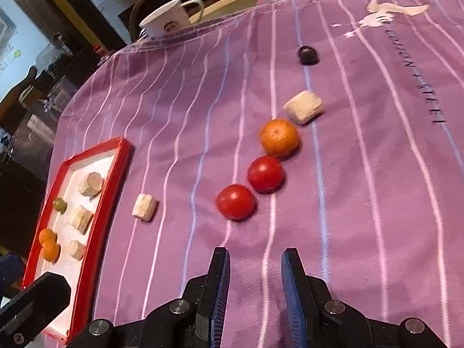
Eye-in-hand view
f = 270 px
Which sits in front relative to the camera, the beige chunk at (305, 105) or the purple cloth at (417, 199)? purple cloth
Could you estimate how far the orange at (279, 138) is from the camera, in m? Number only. 0.237
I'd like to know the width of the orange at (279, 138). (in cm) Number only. 3.5
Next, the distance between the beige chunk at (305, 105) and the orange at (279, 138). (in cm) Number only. 4.9
